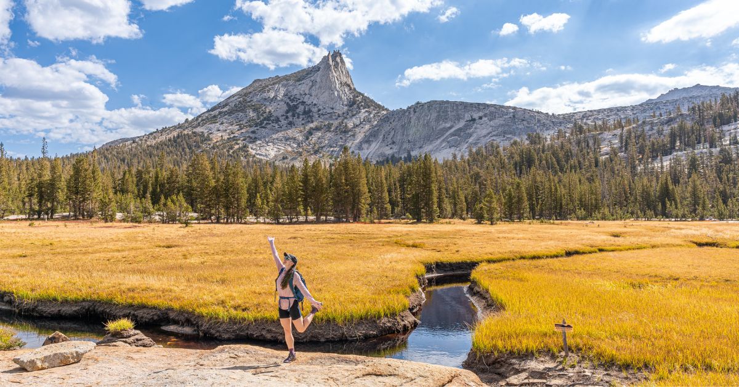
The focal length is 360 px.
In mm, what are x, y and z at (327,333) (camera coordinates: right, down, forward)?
(-1805, 6082, 15430)

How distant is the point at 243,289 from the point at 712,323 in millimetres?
20566

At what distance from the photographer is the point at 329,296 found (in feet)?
59.3

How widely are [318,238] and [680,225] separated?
2934 inches

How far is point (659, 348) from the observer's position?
34.9 feet

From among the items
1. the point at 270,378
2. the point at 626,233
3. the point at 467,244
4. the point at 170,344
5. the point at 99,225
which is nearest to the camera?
the point at 270,378

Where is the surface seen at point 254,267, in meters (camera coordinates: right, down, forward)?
(-8.70, 5.59, 26.78)

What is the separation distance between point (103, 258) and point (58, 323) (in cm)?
1522

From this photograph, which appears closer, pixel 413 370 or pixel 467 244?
pixel 413 370

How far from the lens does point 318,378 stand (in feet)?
28.2

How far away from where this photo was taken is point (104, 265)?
2708 cm

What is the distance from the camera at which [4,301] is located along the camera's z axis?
20.2 m

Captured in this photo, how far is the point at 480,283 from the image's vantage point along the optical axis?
2380 centimetres

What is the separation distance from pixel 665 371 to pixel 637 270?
65.9ft

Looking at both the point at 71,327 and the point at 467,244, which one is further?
the point at 467,244

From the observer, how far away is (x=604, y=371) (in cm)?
1004

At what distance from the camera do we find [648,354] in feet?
33.4

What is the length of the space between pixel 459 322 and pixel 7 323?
22481mm

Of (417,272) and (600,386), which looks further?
(417,272)

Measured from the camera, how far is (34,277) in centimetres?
2286

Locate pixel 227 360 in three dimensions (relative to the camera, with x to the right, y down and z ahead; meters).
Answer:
(-4.14, 4.86, 10.36)

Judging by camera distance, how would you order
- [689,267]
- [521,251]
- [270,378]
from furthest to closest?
[521,251] > [689,267] > [270,378]

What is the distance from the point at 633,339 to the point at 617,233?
52.8 m
